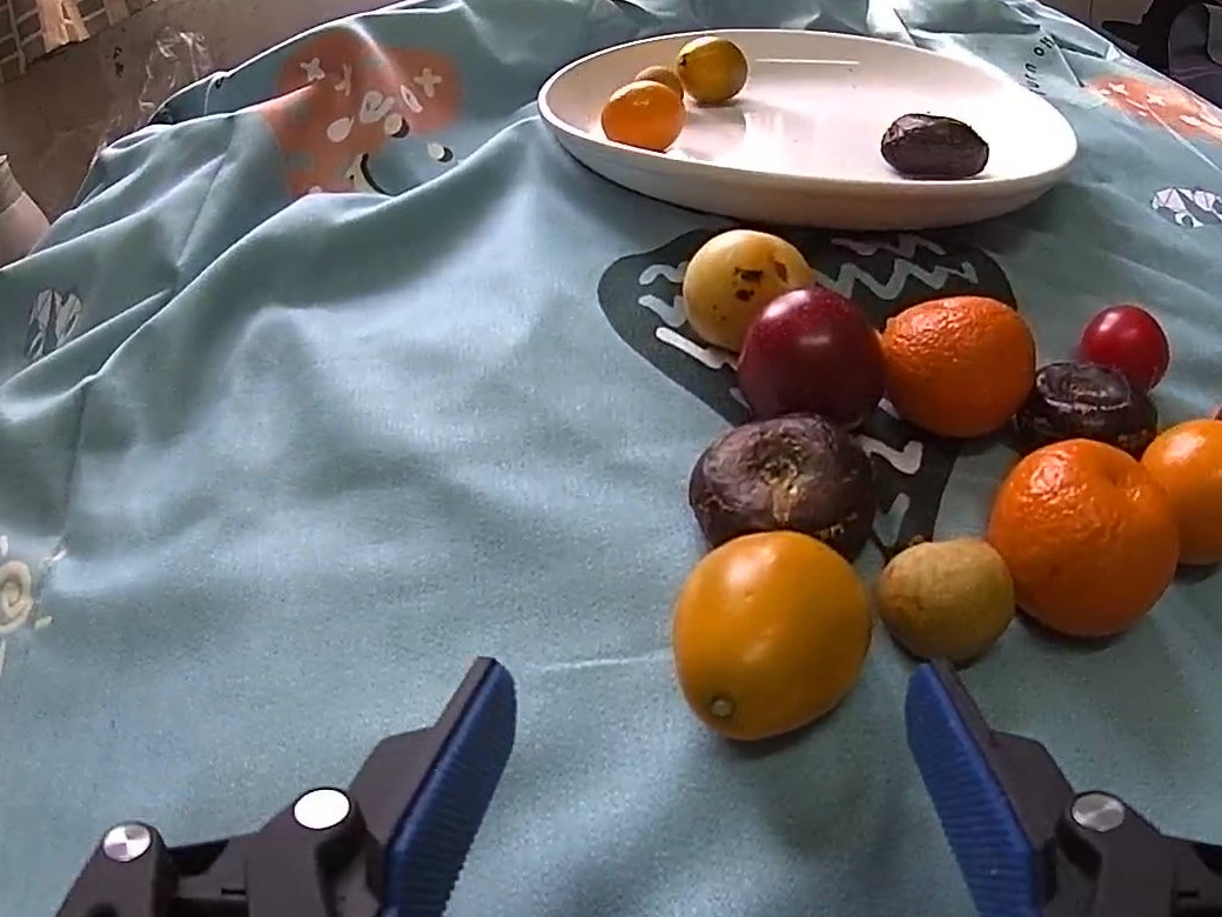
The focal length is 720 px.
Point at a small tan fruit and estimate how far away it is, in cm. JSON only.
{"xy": [947, 597], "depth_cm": 13.9}
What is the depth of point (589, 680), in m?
0.148
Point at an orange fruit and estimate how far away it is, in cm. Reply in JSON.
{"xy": [771, 633], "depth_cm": 12.2}
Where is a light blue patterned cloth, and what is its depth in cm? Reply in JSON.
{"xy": [240, 441], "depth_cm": 18.7}
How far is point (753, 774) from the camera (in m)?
0.134
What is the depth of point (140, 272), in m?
0.221
